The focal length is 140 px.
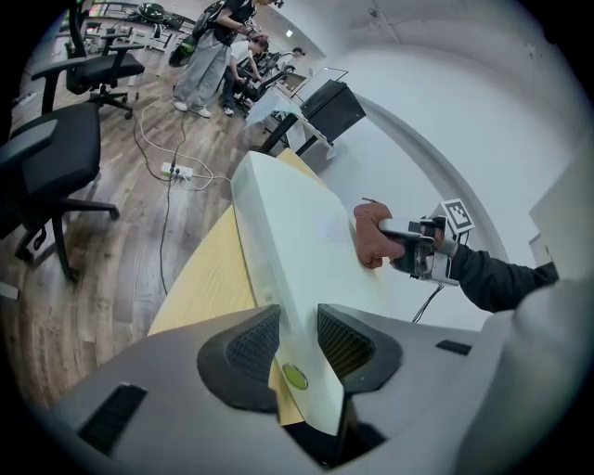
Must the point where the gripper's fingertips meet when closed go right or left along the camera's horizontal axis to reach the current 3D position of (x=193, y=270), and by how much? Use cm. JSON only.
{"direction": "left", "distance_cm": 10.4}

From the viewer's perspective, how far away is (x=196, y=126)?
3.498 ft

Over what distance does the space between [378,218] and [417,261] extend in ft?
0.398

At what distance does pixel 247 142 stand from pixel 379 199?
1760mm

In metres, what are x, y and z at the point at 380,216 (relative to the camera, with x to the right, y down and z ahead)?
(0.156, -0.038, 0.243)

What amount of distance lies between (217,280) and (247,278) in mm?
31

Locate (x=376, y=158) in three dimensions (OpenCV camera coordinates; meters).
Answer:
(0.796, -0.794, 1.206)

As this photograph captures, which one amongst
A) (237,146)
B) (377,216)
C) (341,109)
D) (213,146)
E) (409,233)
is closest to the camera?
(409,233)

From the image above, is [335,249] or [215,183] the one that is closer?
[335,249]

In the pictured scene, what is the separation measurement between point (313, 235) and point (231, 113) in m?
2.540

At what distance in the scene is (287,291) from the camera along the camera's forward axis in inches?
4.45

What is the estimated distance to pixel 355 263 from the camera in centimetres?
20.6

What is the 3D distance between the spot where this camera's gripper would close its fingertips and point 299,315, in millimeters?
15

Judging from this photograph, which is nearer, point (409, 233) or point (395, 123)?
point (409, 233)

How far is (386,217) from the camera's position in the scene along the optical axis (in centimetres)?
24.4

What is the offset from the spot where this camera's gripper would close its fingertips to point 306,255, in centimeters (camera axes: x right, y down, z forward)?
(0.1, -3.4, 2.7)

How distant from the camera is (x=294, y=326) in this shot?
10.8cm

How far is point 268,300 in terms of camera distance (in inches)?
4.71

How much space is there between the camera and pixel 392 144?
110.2cm

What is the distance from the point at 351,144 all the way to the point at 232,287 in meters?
1.898

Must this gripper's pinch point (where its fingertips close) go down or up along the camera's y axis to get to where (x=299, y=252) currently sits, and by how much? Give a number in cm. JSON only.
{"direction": "up", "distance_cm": 3.8}

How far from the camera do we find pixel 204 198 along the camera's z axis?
898 millimetres

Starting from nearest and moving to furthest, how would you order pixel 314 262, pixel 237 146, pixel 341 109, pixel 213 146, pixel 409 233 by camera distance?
1. pixel 314 262
2. pixel 409 233
3. pixel 341 109
4. pixel 213 146
5. pixel 237 146

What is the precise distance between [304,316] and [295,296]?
2.0cm

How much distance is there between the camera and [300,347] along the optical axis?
10.5 centimetres

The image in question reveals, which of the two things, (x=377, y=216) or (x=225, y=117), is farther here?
(x=225, y=117)

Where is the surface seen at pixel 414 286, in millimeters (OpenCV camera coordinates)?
(799, 343, 769)
